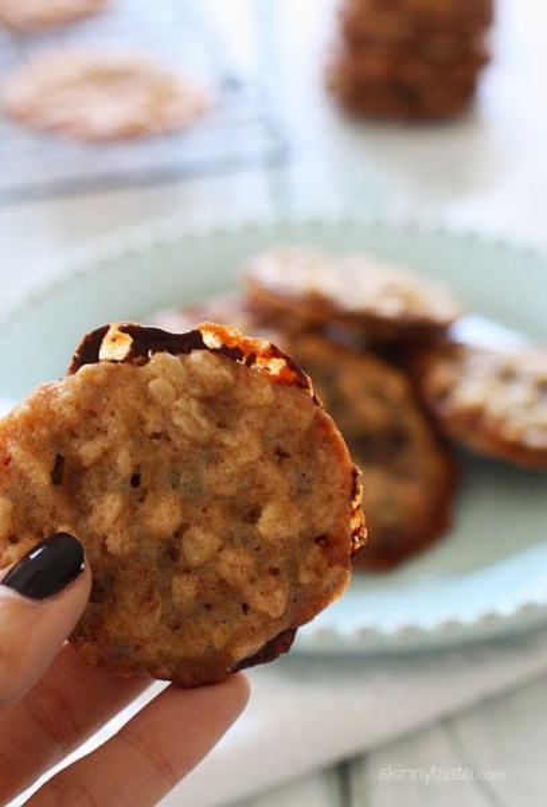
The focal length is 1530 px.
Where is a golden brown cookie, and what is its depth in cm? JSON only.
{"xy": [385, 451], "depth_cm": 40.5}
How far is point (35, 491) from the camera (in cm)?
28.3
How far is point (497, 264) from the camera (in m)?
0.464
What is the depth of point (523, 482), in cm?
40.6
